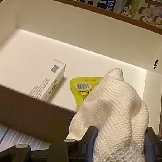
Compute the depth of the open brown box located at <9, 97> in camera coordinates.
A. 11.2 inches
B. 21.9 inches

A

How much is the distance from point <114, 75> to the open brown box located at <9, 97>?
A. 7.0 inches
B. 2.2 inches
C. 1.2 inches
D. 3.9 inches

A

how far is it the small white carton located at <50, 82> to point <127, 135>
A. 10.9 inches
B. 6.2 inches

A

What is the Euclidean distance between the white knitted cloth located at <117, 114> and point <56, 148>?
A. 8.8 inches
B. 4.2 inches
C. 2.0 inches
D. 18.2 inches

C

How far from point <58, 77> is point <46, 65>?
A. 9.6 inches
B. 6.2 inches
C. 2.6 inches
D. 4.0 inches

C

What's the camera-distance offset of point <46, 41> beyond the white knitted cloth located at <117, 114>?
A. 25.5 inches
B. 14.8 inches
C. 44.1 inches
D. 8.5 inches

B

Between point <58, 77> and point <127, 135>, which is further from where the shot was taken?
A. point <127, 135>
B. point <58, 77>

B

